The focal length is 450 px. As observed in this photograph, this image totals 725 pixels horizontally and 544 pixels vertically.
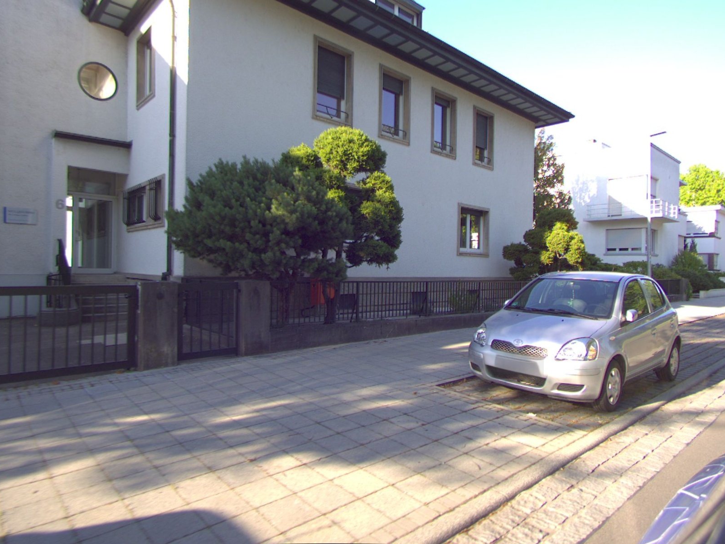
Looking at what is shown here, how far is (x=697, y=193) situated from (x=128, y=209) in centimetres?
6623

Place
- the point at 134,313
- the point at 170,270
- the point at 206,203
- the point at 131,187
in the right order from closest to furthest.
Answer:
the point at 134,313, the point at 206,203, the point at 170,270, the point at 131,187

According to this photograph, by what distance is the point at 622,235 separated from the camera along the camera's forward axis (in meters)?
31.4

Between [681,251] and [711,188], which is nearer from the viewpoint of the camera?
[681,251]

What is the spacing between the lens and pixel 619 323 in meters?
5.34

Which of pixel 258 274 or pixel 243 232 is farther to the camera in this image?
pixel 258 274

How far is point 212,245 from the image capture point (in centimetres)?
704

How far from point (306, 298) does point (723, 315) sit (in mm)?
15193

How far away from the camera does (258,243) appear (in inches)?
268

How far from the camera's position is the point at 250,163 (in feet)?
25.5

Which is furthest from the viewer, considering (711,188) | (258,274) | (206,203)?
(711,188)

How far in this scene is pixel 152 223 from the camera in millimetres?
10288

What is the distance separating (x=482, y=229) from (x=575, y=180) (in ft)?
66.1

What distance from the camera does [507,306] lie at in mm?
6359

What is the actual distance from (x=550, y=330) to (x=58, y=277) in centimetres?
985

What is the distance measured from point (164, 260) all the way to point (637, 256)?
30520 millimetres

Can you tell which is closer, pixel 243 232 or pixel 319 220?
pixel 243 232

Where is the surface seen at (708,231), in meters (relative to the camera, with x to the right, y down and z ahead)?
(32.91, -3.72, 45.30)

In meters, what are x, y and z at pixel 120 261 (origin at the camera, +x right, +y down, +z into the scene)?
(-6.94, -0.27, 12.41)

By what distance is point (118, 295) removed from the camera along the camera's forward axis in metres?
5.60

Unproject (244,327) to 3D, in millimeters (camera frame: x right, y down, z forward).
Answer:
(-1812, 822, 6742)

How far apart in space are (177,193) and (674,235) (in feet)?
118

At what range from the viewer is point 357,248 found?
8.53m
